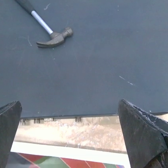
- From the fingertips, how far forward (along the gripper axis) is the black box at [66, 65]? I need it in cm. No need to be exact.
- 13 cm
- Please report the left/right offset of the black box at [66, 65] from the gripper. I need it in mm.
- Left by 12 mm
